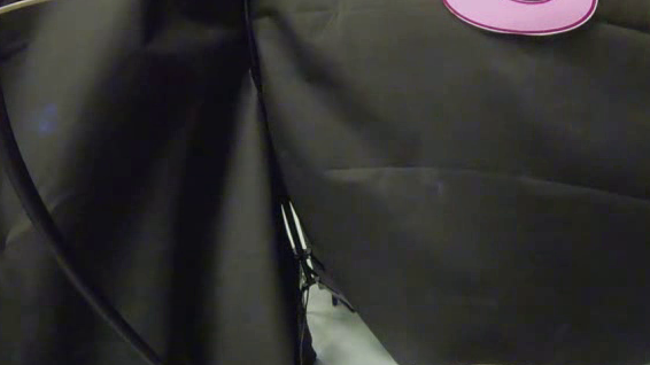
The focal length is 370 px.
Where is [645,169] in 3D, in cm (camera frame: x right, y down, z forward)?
(50.5, -5.2, 42.7)

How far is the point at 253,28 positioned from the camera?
629 mm

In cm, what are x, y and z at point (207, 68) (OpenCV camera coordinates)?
(-19.9, -21.6, 56.2)

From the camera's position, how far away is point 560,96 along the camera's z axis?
1.515 feet

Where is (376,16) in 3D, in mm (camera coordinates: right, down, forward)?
(66, -310, 542)

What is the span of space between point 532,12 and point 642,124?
262 mm

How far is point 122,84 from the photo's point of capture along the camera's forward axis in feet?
1.44

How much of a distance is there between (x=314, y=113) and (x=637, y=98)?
54.0 cm

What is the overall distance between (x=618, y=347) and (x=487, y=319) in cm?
34.9

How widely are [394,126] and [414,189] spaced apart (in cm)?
12.9

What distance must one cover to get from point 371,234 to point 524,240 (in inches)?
11.46

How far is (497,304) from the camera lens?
653mm

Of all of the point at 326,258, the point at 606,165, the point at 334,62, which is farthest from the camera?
the point at 326,258

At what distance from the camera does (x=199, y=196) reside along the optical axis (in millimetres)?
592

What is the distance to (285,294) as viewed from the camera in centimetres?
75.3

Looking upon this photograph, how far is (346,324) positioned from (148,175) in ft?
2.50

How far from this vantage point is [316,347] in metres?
0.95

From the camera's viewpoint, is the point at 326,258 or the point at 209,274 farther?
the point at 326,258

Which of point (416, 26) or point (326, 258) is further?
point (326, 258)

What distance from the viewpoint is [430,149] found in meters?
0.59

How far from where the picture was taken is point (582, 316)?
22.70 inches

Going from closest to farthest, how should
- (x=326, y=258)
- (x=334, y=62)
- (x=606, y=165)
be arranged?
1. (x=606, y=165)
2. (x=334, y=62)
3. (x=326, y=258)

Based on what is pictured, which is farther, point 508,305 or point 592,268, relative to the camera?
point 508,305
